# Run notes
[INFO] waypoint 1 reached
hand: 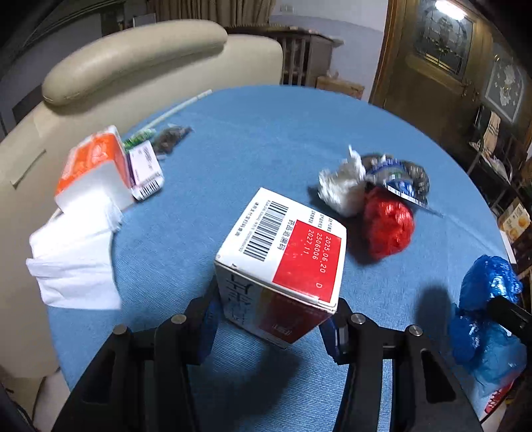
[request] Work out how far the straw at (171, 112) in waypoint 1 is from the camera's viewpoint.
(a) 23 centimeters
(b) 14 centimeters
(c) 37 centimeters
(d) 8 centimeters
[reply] (c)
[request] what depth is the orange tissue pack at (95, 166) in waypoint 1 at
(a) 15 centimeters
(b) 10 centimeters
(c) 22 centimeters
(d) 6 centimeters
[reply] (a)
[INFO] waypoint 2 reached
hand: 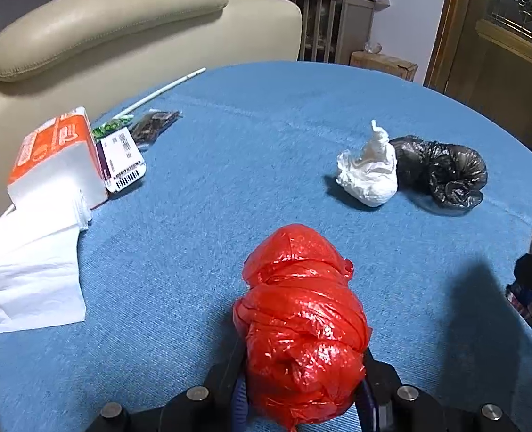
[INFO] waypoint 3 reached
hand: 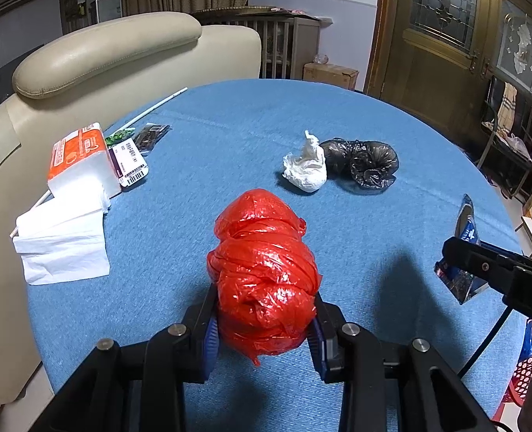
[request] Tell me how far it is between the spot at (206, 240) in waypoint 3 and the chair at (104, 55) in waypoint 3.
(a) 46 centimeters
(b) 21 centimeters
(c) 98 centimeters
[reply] (a)
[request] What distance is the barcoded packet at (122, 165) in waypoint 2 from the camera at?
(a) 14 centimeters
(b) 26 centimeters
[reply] (b)
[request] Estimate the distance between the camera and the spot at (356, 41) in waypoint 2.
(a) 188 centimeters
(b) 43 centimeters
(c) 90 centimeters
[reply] (a)
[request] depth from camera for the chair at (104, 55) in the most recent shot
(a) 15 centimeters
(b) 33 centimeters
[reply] (b)
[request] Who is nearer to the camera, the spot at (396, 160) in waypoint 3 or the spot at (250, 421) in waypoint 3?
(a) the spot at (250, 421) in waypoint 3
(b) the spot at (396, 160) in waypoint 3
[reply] (a)
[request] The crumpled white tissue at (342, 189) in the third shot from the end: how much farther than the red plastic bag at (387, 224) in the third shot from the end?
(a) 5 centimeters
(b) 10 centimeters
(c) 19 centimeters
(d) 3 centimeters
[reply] (a)
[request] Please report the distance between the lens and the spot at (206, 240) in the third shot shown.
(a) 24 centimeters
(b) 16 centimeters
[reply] (a)
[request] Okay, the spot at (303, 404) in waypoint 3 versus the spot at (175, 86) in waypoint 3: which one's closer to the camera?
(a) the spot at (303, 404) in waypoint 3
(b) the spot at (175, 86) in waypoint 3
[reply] (a)
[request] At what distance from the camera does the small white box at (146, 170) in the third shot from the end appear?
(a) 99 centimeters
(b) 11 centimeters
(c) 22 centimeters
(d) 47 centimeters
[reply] (c)
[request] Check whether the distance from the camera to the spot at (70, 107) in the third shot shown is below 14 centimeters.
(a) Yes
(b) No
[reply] (b)
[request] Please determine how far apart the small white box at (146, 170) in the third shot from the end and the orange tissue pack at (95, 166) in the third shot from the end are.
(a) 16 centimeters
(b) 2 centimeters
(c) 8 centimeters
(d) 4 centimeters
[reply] (c)
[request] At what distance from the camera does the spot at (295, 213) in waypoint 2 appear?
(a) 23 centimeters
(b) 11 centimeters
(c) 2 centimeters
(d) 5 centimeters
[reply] (a)
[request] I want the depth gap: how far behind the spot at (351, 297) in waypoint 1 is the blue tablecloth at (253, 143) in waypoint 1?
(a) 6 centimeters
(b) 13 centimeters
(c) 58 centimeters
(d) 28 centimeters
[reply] (b)
